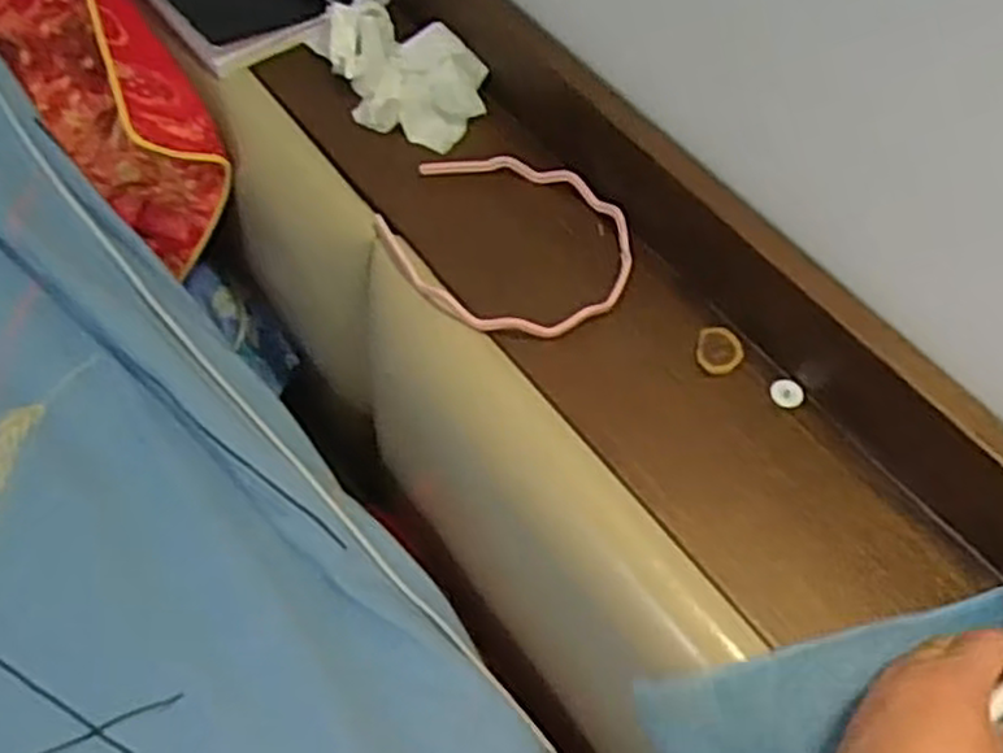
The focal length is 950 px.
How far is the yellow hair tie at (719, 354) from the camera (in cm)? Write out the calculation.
Opposite edges: (694, 351), (744, 351)
Actual size: about 2.7 cm
Size in the image = 744 - 694 = 50 px
Distance from the camera = focal length * actual size / size in the image = 950 * 2.7 / 50 = 51.3 cm
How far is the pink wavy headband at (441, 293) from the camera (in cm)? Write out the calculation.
Opposite edges: (378, 238), (630, 238)
Actual size: about 14.7 cm
Size in the image = 630 - 378 = 252 px
Distance from the camera = focal length * actual size / size in the image = 950 * 14.7 / 252 = 55.4 cm
